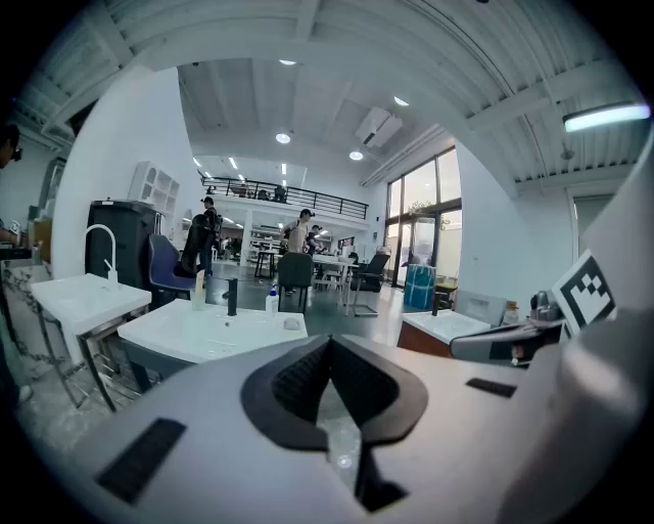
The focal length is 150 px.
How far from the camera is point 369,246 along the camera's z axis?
6272mm

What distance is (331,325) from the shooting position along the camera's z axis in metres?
1.675

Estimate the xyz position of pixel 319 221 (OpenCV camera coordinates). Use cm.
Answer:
(-31.0, -158.6, 601.6)

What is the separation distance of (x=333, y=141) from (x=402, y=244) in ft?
14.994

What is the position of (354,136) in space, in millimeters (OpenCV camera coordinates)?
(969, -4489, 4615)

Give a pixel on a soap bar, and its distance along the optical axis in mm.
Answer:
(293, 323), 615 mm

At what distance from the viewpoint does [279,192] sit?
18.597ft

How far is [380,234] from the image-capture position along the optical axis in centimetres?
575.5

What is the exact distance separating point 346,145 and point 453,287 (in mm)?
5832

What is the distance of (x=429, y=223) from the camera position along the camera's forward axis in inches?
156.24

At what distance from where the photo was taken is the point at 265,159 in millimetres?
5232

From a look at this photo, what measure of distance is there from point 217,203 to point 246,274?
3.344m

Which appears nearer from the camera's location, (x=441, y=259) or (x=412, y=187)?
(x=441, y=259)

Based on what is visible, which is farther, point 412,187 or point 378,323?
point 412,187

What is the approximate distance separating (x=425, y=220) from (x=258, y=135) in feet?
21.690

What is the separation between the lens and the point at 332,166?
578.8 centimetres

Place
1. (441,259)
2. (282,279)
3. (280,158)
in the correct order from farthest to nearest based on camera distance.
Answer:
(280,158), (441,259), (282,279)

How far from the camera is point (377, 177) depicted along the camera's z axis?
5.556m
